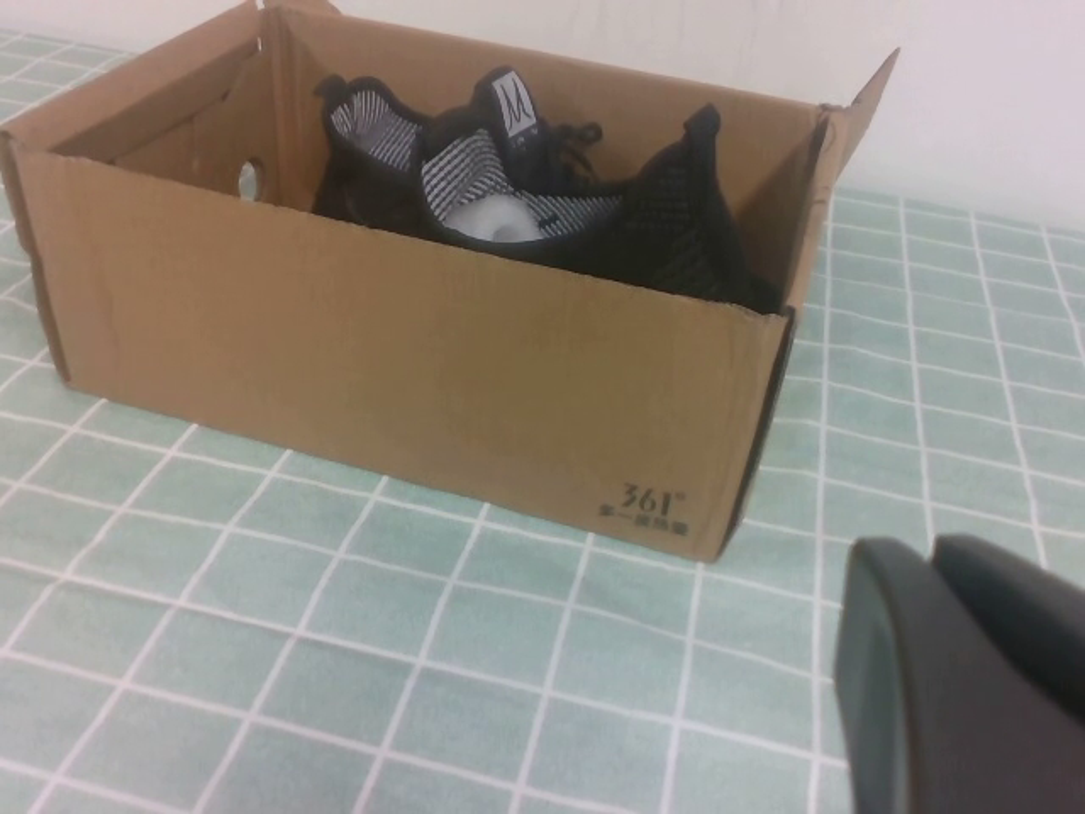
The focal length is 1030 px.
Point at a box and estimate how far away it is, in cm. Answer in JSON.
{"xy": [392, 363], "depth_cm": 41.2}
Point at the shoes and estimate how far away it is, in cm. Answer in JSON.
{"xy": [560, 212], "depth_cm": 48.5}
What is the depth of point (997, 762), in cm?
6.7
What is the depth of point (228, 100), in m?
0.512
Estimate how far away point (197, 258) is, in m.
0.407
